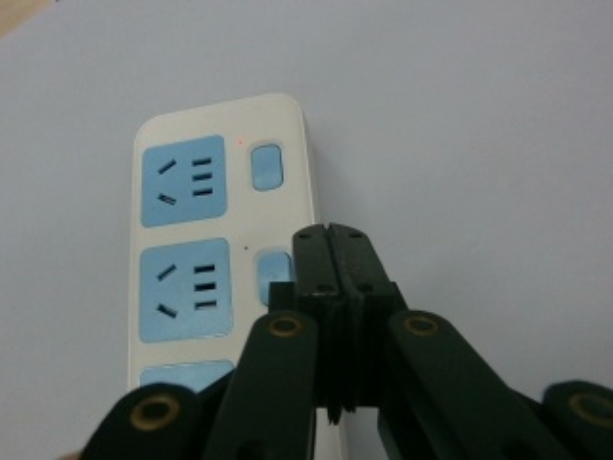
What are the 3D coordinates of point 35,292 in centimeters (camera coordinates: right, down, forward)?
(-12.5, 2.9, 18.7)

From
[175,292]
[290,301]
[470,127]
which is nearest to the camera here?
[290,301]

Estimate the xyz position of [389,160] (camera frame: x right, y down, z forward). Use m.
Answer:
(0.036, -0.030, 0.180)

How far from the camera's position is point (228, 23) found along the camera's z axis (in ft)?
0.710

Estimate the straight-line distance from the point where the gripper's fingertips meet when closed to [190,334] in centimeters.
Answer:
5.9

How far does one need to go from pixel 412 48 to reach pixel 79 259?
0.600ft

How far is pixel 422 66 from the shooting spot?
7.51 inches

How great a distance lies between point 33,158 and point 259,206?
0.142m

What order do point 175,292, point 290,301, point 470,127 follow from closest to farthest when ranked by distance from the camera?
point 290,301 → point 175,292 → point 470,127

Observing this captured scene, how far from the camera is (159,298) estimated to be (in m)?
0.145

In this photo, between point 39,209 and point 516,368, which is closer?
point 516,368

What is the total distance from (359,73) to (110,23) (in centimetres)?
14.7

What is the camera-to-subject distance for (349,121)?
0.188 m

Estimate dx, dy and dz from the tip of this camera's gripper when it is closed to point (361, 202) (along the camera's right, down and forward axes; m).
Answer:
(0.017, -0.019, 0.062)

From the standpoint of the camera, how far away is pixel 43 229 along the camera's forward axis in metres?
0.196

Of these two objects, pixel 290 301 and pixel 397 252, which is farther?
pixel 397 252

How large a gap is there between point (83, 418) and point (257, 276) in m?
0.100

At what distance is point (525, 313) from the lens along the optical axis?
0.505ft

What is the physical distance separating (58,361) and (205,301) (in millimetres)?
86

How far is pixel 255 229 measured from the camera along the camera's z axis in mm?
147

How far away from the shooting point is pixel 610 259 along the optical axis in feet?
0.509

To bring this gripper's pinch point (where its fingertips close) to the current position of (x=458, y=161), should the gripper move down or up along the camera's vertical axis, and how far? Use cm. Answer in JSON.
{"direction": "up", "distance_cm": 3.6}

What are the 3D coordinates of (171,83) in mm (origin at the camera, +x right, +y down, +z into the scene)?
(-69, -75, 211)

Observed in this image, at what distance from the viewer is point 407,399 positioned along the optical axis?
6.5 centimetres

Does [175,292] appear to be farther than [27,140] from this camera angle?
No

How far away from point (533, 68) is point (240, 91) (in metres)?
0.132

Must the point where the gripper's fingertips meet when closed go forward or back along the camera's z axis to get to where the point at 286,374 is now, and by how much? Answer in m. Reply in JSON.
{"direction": "back", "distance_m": 0.054}
